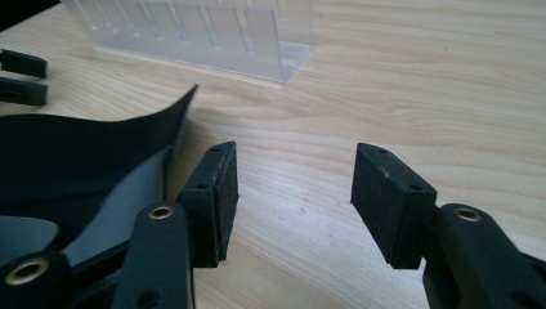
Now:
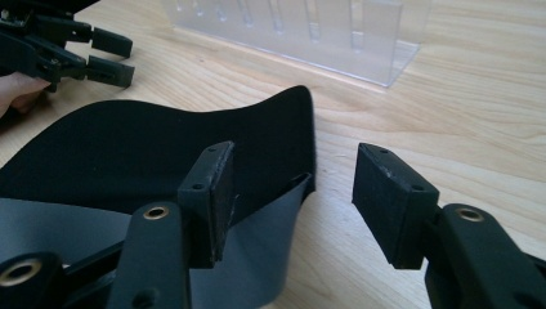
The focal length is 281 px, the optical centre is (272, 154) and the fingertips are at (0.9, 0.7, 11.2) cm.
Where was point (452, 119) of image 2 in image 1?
[333, 103]
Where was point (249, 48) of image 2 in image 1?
[165, 60]
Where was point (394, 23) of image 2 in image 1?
[272, 27]
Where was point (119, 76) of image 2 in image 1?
[30, 95]
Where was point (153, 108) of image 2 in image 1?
[65, 121]
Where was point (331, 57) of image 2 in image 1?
[233, 61]
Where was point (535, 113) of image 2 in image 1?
[395, 93]
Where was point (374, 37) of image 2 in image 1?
[260, 40]
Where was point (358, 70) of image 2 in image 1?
[257, 70]
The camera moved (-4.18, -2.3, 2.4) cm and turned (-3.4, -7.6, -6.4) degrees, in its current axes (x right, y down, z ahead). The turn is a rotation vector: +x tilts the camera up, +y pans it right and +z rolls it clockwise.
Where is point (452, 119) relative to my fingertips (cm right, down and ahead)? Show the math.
Same point in image 1: (333, 103)
Lens distortion: small
With the camera's turn undone = (333, 103) rotated by (3.4, 7.6, 6.4) degrees = (381, 93)
Parallax in x = 381 - 452 = -71 px
Pixels from centre = 381 - 272 = 109 px
Depth = (focal length * move right - pixels from centre * move ahead) / parallax = (281 * (-4.18) - 109 * 2.4) / (-71) = (-1174.58 - 261.6) / (-71) = -1436.18 / (-71) = 20.2 cm
Right of the camera = (x - centre x) * depth / focal length = (452 - 272) * 20.2 / 281 = 12.9 cm
Down from the camera = (y - centre y) * depth / focal length = (119 - 154) * 20.2 / 281 = -2.5 cm
Offset = (right, down, depth) - fingertips = (12.9, -2.5, 20.2) - (0.9, 0.7, 11.2) = (12.0, -3.2, 9.0) cm
Between the fingers? no
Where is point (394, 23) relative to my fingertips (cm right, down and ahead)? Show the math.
Same point in image 1: (272, 27)
Lens distortion: small
With the camera's turn undone = (272, 27) rotated by (3.4, 7.6, 6.4) degrees = (326, 8)
Parallax in x = 326 - 394 = -68 px
Pixels from centre = 326 - 272 = 54 px
Depth = (focal length * move right - pixels from centre * move ahead) / parallax = (281 * (-4.18) - 54 * 2.4) / (-68) = (-1174.58 - 129.6) / (-68) = -1304.18 / (-68) = 19.2 cm
Right of the camera = (x - centre x) * depth / focal length = (394 - 272) * 19.2 / 281 = 8.3 cm
Down from the camera = (y - centre y) * depth / focal length = (23 - 154) * 19.2 / 281 = -9.0 cm
Offset = (right, down, depth) - fingertips = (8.3, -9.0, 19.2) - (0.9, 0.7, 11.2) = (7.4, -9.7, 8.0) cm
Between the fingers? no
